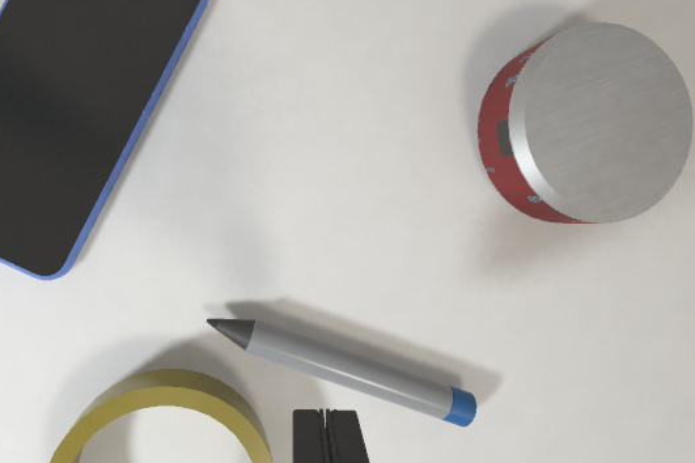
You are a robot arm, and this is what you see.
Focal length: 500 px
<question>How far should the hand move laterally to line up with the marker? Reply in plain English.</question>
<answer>0.6 inches to the right, more or less.</answer>
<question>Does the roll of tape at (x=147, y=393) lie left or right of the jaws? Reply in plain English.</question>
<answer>Left!</answer>
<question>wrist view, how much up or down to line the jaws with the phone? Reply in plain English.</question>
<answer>A correction of 4.5 inches up.</answer>
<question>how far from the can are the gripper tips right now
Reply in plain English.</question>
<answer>Roughly 6.5 inches.</answer>
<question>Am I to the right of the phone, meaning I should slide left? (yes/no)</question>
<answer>yes</answer>
